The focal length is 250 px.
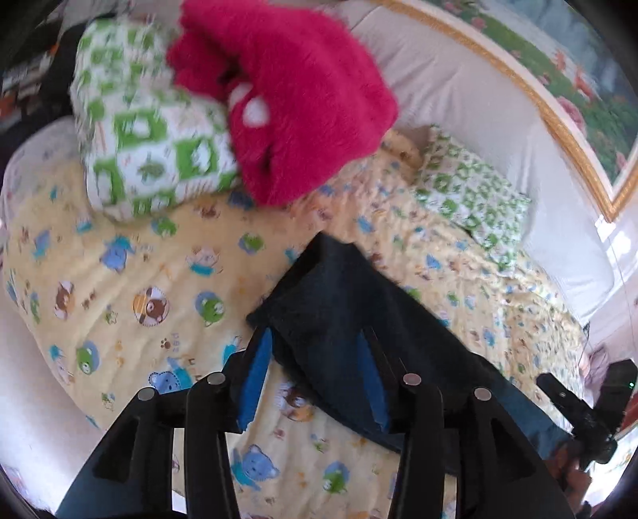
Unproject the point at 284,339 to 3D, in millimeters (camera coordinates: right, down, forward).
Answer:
(-21, 51, 171)

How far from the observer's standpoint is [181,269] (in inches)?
7.15

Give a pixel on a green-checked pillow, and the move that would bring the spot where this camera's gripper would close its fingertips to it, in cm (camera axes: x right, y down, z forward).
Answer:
[151, 139], offset (-12.9, -13.7, 1.5)

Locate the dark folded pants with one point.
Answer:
[339,303]

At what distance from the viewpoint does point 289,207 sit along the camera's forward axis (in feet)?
0.947

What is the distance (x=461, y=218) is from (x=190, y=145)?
20.82 inches

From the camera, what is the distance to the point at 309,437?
143mm

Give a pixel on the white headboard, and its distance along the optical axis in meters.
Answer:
(458, 92), 0.403 meters

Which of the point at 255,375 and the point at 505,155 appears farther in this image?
the point at 505,155

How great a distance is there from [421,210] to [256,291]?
37.4cm

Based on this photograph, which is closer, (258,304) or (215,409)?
(215,409)

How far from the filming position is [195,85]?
21.0cm

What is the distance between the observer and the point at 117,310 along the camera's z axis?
0.136 meters

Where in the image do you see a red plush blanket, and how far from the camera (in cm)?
(287, 100), 19.1 cm

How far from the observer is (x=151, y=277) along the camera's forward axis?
164mm

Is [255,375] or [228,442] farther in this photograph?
[228,442]

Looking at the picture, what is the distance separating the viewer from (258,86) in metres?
0.192

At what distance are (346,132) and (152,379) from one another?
11.34 inches

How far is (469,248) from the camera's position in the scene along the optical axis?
0.450m

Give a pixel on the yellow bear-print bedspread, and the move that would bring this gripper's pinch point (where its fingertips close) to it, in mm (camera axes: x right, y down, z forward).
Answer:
[119,300], offset (-144, -11, 10)

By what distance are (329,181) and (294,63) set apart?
0.205 meters

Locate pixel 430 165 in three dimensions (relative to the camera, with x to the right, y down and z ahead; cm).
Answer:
(26.3, -22.9, 47.3)
